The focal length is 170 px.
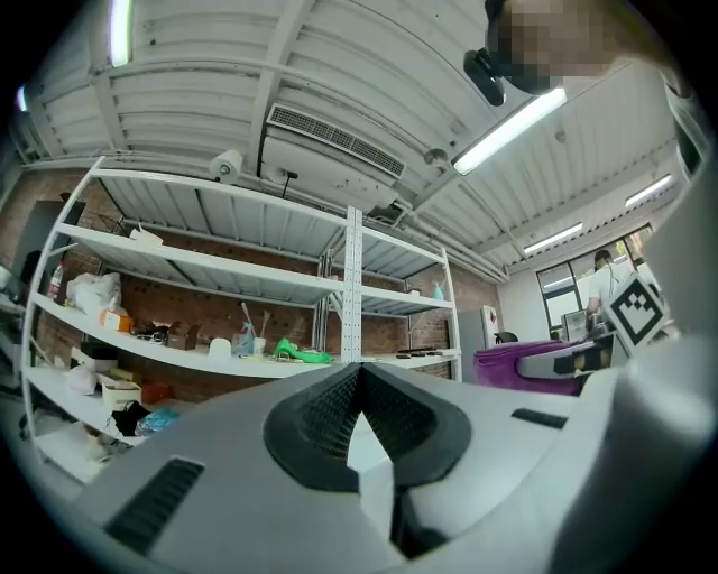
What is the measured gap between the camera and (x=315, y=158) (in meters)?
1.245

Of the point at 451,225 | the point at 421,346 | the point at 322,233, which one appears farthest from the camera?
the point at 451,225

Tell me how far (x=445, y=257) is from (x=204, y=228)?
2094mm

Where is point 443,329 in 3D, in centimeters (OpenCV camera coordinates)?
(121.8, 67.1, 225.9)

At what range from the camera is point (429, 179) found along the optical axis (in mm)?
1786

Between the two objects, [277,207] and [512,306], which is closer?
[277,207]

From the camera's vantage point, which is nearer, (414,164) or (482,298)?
(414,164)

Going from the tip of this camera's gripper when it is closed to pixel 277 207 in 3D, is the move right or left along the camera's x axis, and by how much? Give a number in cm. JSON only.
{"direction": "left", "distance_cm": 49.3}

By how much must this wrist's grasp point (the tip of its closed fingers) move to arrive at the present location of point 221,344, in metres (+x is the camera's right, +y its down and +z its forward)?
(-0.600, 0.214, 0.478)

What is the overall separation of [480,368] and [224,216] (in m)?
1.416

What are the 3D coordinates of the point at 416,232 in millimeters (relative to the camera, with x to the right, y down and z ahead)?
(755, -662, 2120)

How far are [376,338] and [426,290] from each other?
110.7 centimetres

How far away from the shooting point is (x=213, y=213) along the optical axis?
88.3 centimetres

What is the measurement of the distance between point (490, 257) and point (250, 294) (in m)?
4.668

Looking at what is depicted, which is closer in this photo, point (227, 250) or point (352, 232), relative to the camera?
point (352, 232)

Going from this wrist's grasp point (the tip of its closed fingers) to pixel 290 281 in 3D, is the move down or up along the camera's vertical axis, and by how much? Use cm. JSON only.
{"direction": "up", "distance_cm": 5.7}

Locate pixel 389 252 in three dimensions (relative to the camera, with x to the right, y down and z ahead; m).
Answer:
(0.256, -0.253, 1.401)

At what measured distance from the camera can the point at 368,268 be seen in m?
1.725

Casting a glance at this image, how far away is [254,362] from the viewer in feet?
1.946

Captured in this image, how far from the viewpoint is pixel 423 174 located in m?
1.721

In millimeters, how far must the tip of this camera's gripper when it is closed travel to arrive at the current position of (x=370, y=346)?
1617

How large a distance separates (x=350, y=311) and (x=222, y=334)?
995 mm

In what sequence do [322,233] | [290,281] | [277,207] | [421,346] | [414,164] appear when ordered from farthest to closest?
[421,346], [414,164], [322,233], [277,207], [290,281]

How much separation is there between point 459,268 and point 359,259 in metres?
2.878

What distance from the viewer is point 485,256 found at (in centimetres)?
342.3

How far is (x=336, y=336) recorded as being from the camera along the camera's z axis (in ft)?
4.781

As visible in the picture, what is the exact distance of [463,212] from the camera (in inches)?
88.27
